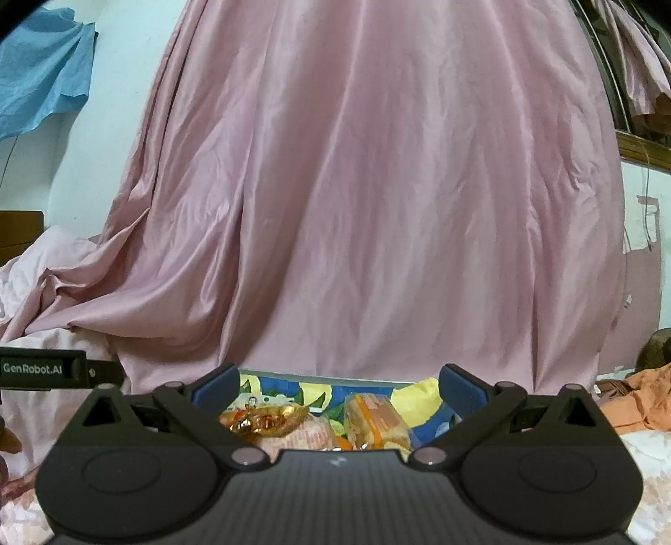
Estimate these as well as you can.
Ranking pixel (x=364, y=323) and pixel (x=218, y=511) by distance from the camera, which comes out farther? -> Pixel (x=364, y=323).
Please tell me the depth of pixel (x=178, y=212) as seen from the camera. -> Around 53.2 centimeters.
How far from pixel (x=178, y=288) is pixel (x=174, y=263)? -> Around 8.5 centimeters.
Give me the depth of pixel (x=142, y=349). -> Around 44.7 centimeters.
Distance of pixel (x=178, y=288) from the lens? -> Around 44.0 centimeters.
the depth at pixel (x=174, y=263)? -> Around 49.7 centimeters.
Tell me the distance from the camera to pixel (x=552, y=122). -> Around 43.5 centimeters.
